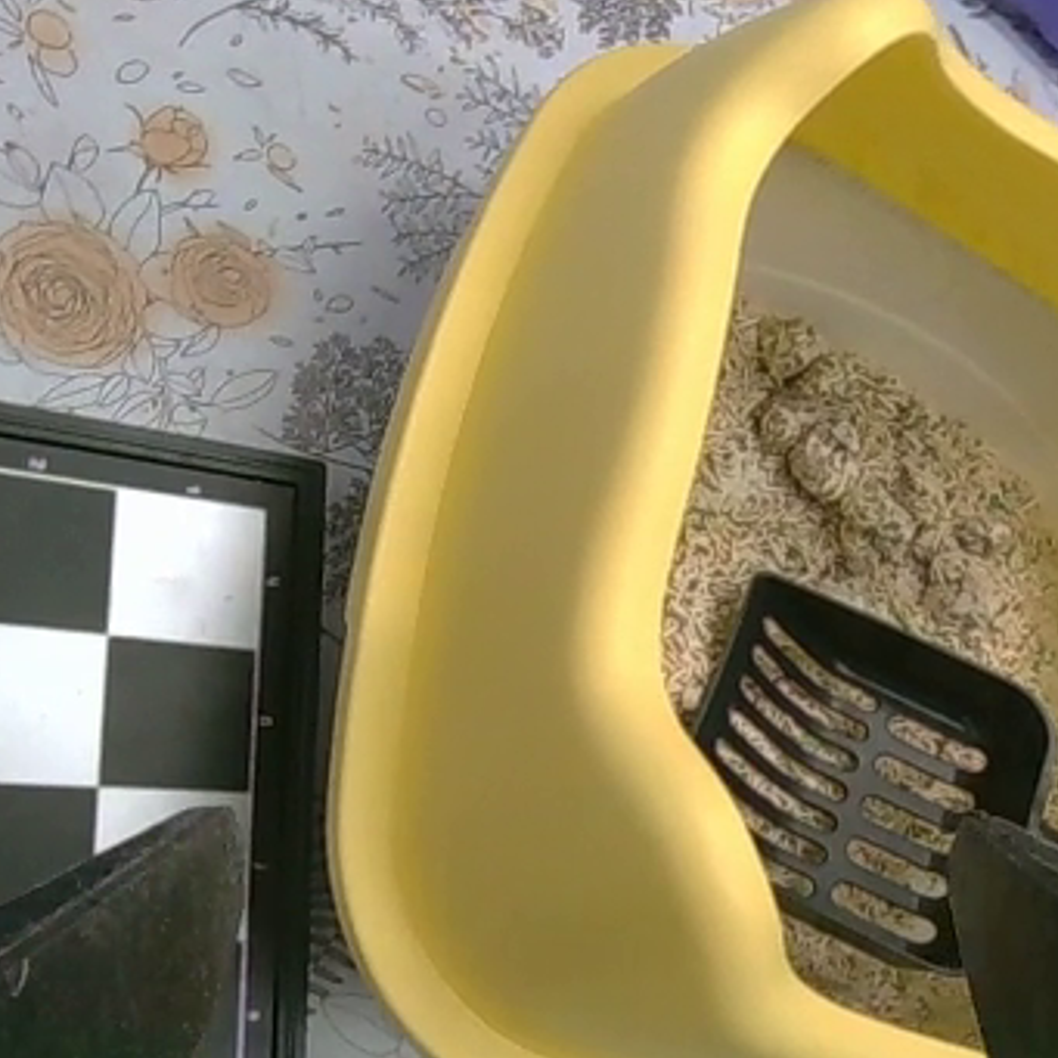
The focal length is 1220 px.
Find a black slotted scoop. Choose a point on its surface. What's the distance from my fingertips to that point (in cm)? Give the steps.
Where the fingertips would meet: pixel (597, 844), depth ~ 14.9 cm
Black slotted scoop: pixel (857, 739), depth ~ 40.8 cm
Ahead = object depth - fingertip depth = 40.8 - 14.9 = 25.9 cm
Right of the fingertips ~ 8.5 cm
Down from the fingertips ~ -0.4 cm
Straight-line distance = sqrt(ahead**2 + right**2 + down**2) = sqrt(25.9**2 + 8.5**2 + (-0.4)**2) = 27.3 cm
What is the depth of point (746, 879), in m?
0.204
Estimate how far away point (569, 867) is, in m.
0.221
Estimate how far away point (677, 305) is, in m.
0.229
